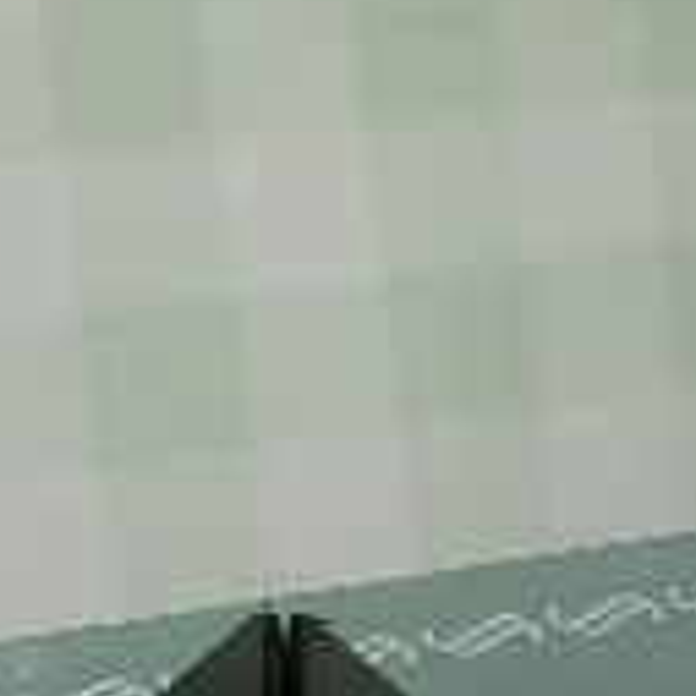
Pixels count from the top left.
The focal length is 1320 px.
Prompt: Camera distance of the surface at (567, 63)?
Response: 0.355 meters

Prompt: How much is the distance from the surface at (523, 265) to the surface at (167, 528)?
Response: 0.116 meters

Prompt: How far into the scene is the surface at (123, 457), counting from the camera?
Response: 0.327 meters

Prompt: In this picture, how far from the camera is the surface at (161, 309)?
Response: 0.330 meters

